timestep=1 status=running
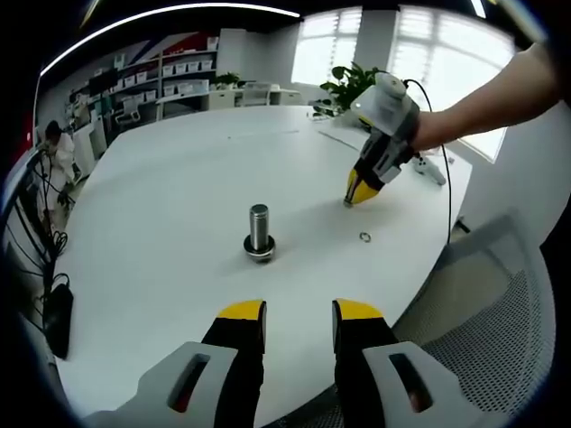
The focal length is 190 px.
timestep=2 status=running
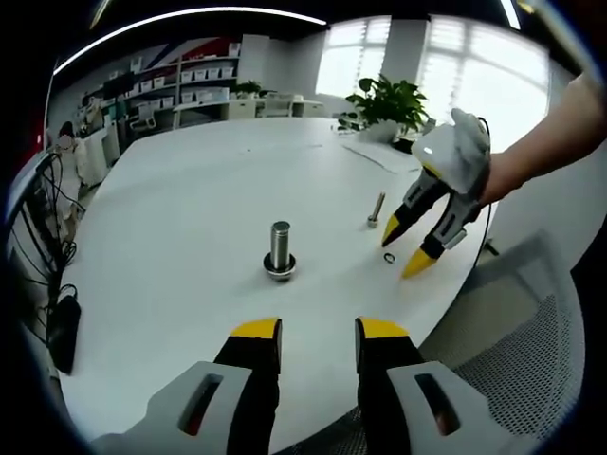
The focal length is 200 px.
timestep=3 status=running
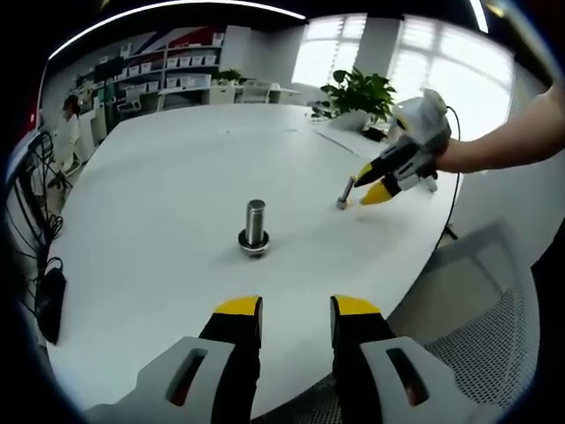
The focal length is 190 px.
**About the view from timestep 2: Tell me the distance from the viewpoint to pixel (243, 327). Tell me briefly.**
Roughly 90 millimetres.

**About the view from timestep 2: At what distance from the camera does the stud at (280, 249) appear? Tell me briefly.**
Looks like 195 millimetres.

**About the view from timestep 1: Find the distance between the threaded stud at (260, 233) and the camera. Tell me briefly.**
Somewhere near 195 millimetres.

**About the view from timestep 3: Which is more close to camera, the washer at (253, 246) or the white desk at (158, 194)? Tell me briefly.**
the washer

